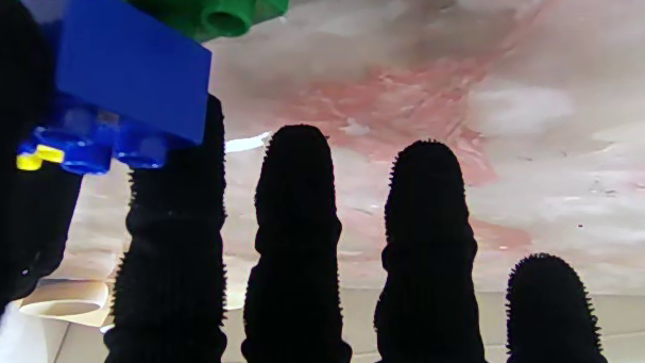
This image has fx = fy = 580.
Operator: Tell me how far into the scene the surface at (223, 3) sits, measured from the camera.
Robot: 9.7 cm
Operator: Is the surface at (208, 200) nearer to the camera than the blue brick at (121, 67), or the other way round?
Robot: the blue brick at (121, 67)
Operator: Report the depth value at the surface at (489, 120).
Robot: 18.9 cm
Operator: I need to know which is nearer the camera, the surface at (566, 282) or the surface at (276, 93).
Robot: the surface at (566, 282)
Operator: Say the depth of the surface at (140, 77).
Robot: 9.5 cm
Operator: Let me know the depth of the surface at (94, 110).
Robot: 8.9 cm
